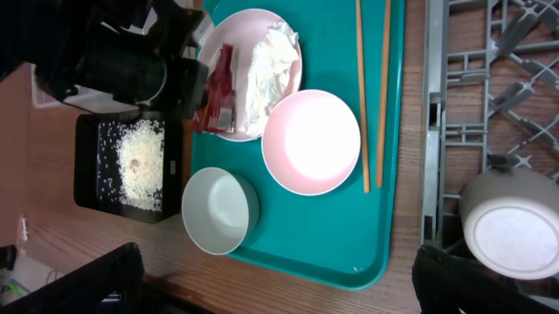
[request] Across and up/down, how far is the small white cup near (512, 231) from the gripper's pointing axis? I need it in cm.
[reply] To line the gripper up with the small white cup near (512, 231) in its own frame, it should move 15.4 centimeters to the right and 5.1 centimeters down.
